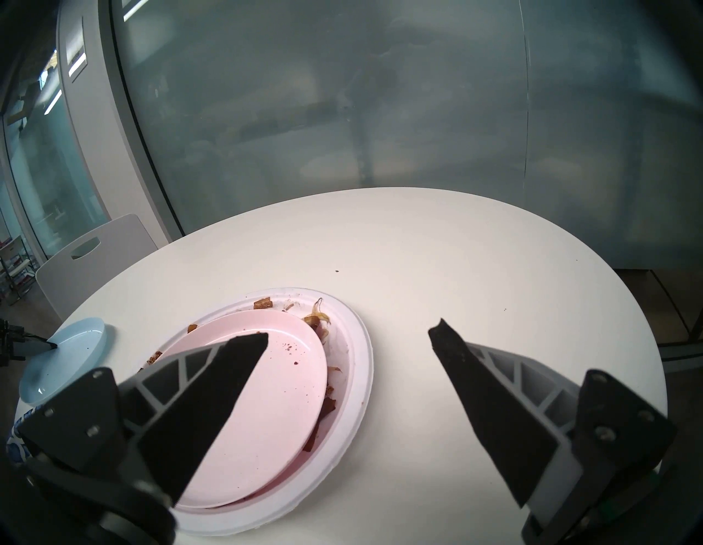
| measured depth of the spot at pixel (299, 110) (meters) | 0.750 |
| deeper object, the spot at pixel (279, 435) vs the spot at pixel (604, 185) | spot at pixel (604, 185) |
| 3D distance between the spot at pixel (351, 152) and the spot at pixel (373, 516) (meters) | 0.800 |
